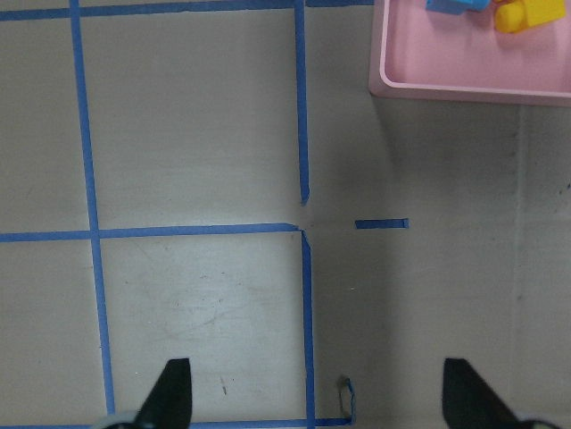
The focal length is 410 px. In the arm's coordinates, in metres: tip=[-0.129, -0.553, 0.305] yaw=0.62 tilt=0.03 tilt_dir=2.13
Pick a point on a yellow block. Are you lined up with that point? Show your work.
Yellow block: pixel (516, 15)
Spot straight below the gripper: (300, 244)
Offset right in the picture ~ 0.217 m
Offset up in the picture ~ 0.230 m
Picture right, in the arm's axes = (cos(yaw), sin(yaw)) = (cos(0.62), sin(0.62)) = (0.814, 0.581)
Picture up, in the arm's axes = (-sin(yaw), cos(yaw)) = (-0.581, 0.814)
Move = offset right * picture right + offset up * picture up = 0.217 * (0.814, 0.581) + 0.230 * (-0.581, 0.814) = (0.043, 0.313) m
Target = tip + move = (-0.129, -0.553) + (0.043, 0.313) = (-0.086, -0.240) m
Distance to move = sqrt(0.043**2 + 0.313**2) = 0.316 m
Lined up (within 0.02 m)? 0.316 >= 0.02, so no
